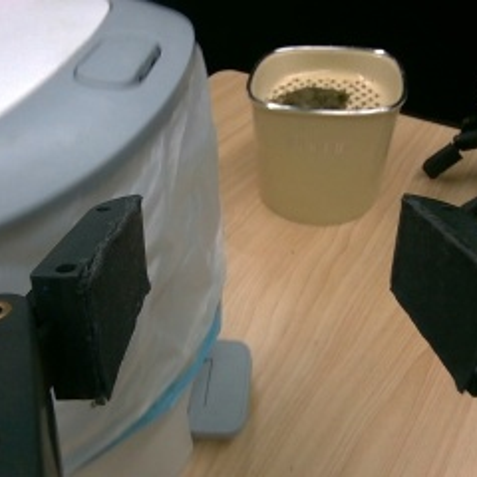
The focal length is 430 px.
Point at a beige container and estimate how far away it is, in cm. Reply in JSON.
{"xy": [322, 146], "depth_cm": 38.0}
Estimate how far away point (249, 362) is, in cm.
30.6
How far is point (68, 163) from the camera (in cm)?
10.7
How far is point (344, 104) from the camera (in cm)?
41.6
